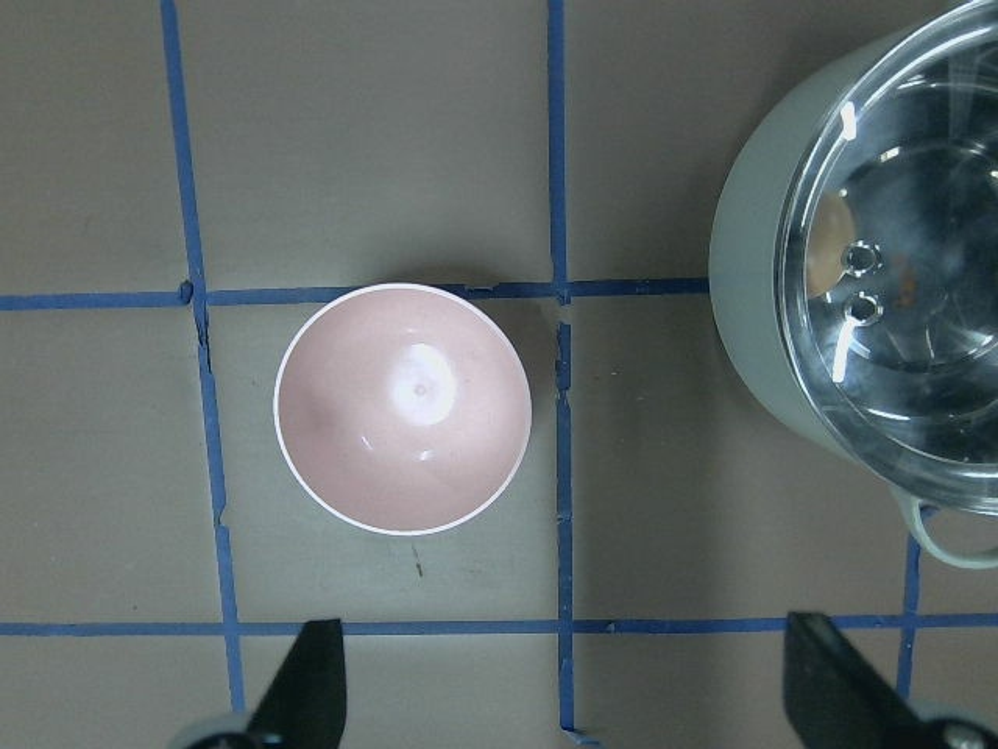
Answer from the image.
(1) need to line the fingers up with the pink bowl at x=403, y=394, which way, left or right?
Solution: left
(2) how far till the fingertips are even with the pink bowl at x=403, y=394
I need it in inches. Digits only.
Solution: 12.4
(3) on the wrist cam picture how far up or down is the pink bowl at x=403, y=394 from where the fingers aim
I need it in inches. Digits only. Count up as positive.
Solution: 0.5
